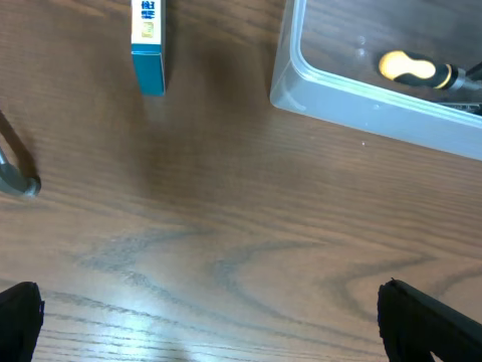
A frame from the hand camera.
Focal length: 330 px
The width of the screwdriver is 2.3 cm.
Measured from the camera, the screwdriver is 29.6 cm away.
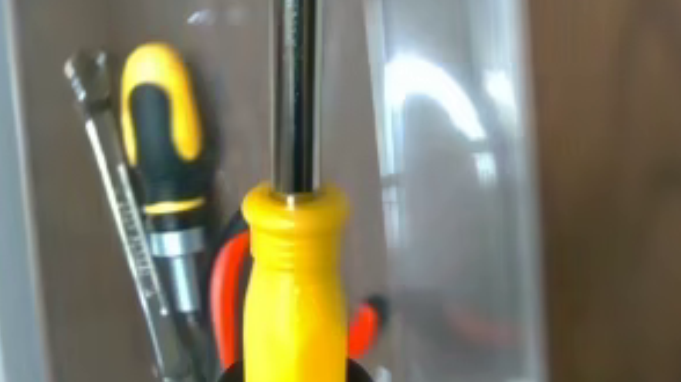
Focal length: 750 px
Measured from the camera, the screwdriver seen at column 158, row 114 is 29.7 cm away.
